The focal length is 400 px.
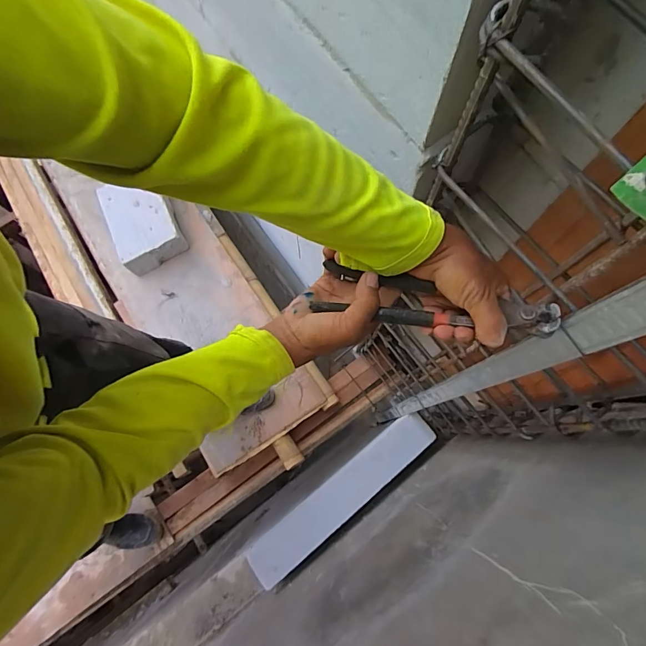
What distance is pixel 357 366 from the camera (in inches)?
51.80

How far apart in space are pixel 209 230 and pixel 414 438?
38.37 inches

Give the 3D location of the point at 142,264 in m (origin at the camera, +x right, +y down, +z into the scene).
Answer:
(-0.608, -0.198, 1.343)

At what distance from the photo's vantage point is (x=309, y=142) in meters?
0.267

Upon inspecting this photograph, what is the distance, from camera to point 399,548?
67.2 centimetres

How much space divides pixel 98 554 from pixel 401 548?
3.065ft

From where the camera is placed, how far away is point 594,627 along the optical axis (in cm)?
27.8

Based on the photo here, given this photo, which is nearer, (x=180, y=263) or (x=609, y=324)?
(x=609, y=324)

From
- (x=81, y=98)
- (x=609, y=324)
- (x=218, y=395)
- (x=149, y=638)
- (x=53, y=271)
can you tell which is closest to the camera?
(x=81, y=98)

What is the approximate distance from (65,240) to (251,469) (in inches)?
41.37

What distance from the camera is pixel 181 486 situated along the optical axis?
1205mm

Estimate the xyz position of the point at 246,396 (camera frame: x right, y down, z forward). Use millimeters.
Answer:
(-75, 71, 386)

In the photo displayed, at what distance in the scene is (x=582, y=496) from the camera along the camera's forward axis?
43.7 centimetres

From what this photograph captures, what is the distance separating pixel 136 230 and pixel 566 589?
1375 mm

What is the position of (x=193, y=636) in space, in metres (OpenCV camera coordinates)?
(-0.373, 0.901, 1.145)

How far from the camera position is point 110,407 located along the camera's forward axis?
1.122ft

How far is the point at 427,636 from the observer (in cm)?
40.9

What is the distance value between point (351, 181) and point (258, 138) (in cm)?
7.7

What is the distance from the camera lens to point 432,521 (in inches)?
26.51

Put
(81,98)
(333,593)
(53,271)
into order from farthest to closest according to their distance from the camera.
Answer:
(53,271)
(333,593)
(81,98)

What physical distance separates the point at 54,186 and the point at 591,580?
1921mm

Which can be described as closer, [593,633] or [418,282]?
[593,633]

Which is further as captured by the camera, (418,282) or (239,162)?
(418,282)
